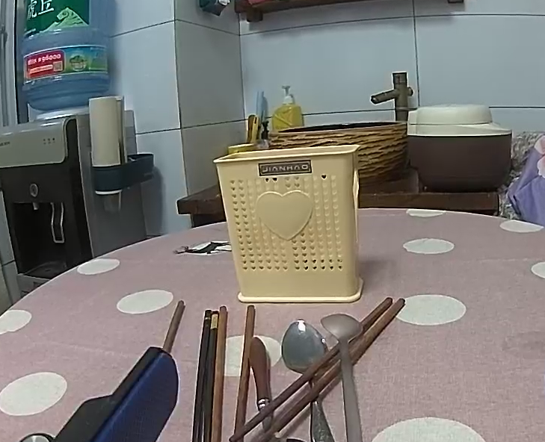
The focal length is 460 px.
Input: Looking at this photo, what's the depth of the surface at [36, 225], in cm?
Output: About 116.7 cm
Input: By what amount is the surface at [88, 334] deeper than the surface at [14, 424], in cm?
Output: About 15.2 cm
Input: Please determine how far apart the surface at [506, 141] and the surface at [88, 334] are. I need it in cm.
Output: About 85.7 cm
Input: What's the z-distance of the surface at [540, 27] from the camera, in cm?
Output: About 114.4 cm
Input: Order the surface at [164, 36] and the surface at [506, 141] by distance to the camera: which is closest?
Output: The surface at [506, 141]
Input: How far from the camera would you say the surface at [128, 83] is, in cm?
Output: About 124.2 cm
